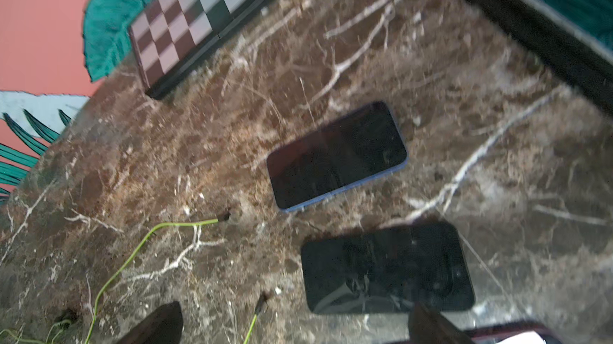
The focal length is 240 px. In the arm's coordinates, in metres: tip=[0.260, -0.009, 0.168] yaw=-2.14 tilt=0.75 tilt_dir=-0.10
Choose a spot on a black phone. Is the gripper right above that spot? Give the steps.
Black phone: pixel (379, 271)
Spot straight below the gripper: (355, 265)
Gap right in the picture ≈ 0.022 m
Gap up in the picture ≈ -0.005 m
Picture right, in the arm's axes = (cos(yaw), sin(yaw)) = (cos(-2.14), sin(-2.14)) = (-0.539, -0.842)
Picture up, in the arm's axes = (-sin(yaw), cos(yaw)) = (0.842, -0.539)
Move = gap right × picture right + gap up × picture up = 0.022 × (-0.539, -0.842) + (-0.005) × (0.842, -0.539) = (-0.016, -0.016) m
Goal = tip + move = (0.260, -0.009) + (-0.016, -0.016) = (0.244, -0.025) m
Distance to move = √((-0.016)² + (-0.016)²) = 0.023 m
Lined up (within 0.02 m)? 0.023 ≥ 0.02, so no
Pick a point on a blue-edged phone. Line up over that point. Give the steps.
Blue-edged phone: pixel (356, 150)
Spot straight below the gripper: (355, 265)
Gap right in the picture ≈ 0.006 m
Gap up in the picture ≈ 0.109 m
Picture right, in the arm's axes = (cos(yaw), sin(yaw)) = (cos(-2.14), sin(-2.14)) = (-0.539, -0.842)
Picture up, in the arm's axes = (-sin(yaw), cos(yaw)) = (0.842, -0.539)
Move = gap right × picture right + gap up × picture up = 0.006 × (-0.539, -0.842) + 0.109 × (0.842, -0.539) = (0.089, -0.064) m
Goal = tip + move = (0.260, -0.009) + (0.089, -0.064) = (0.349, -0.073) m
Distance to move = √(0.089² + (-0.064)²) = 0.110 m
Lined up before the move (within 0.02 m)? 0.110 ≥ 0.02, so no
